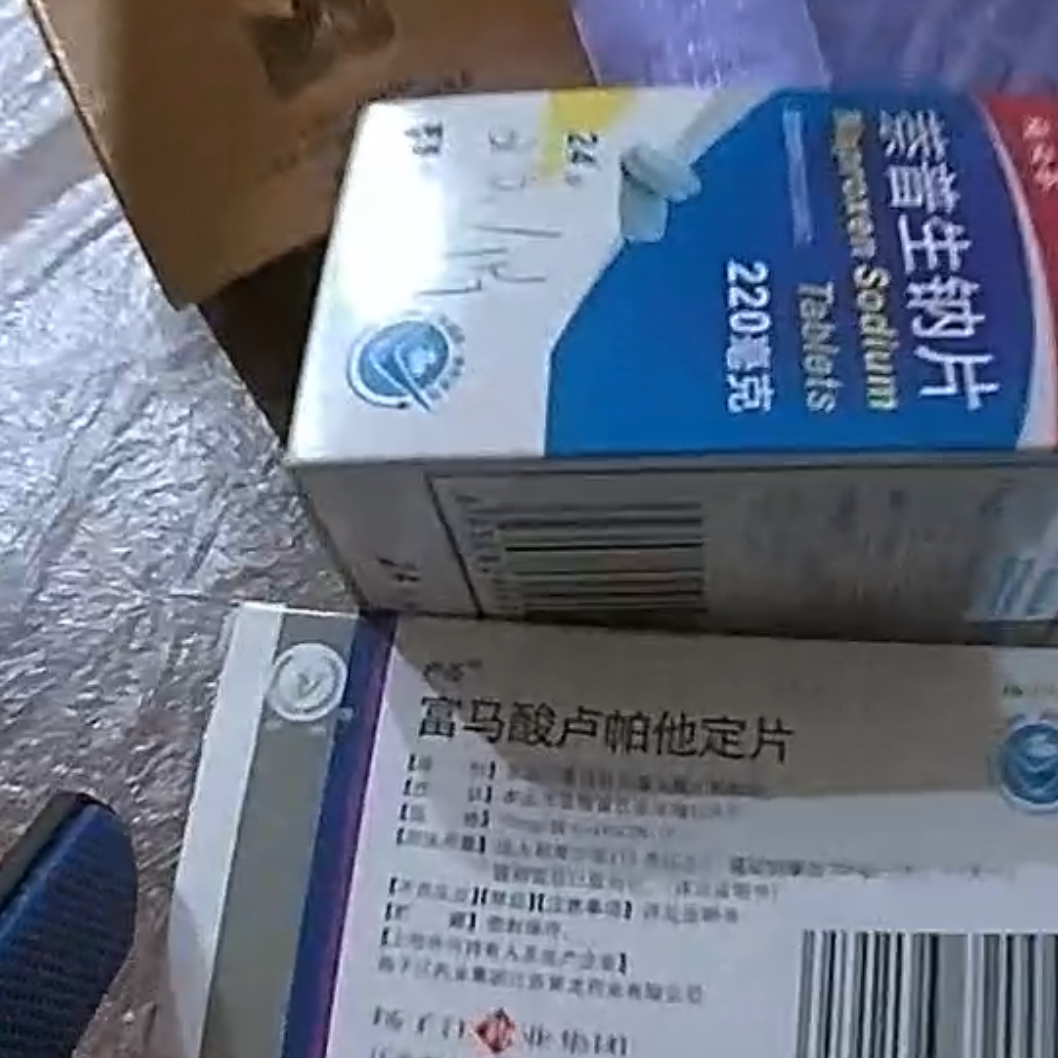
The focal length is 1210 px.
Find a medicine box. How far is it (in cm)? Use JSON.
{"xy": [699, 360], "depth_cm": 9.6}
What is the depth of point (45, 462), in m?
0.150
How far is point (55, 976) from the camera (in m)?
0.088
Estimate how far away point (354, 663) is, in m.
0.117
